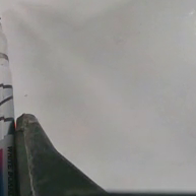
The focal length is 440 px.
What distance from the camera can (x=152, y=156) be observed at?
230 mm

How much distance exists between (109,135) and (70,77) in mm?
38

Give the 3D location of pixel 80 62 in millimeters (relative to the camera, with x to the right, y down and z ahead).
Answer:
(-8, -16, 205)

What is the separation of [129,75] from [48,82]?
4.3cm

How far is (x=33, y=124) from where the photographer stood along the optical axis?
0.127 meters

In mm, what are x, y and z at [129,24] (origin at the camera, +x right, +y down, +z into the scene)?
(12, -30, 183)

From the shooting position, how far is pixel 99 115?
22.4cm

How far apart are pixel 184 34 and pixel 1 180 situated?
9.8 centimetres

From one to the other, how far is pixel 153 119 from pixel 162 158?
0.085 ft

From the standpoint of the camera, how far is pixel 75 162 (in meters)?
0.255

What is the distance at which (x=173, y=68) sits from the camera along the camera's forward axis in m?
0.190

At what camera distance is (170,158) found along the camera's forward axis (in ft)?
0.745

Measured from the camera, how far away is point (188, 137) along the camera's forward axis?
0.214m

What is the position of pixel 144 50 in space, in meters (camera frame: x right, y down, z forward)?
(0.019, -0.020, 0.189)

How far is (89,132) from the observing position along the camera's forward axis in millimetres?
234

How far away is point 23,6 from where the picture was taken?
7.59 inches
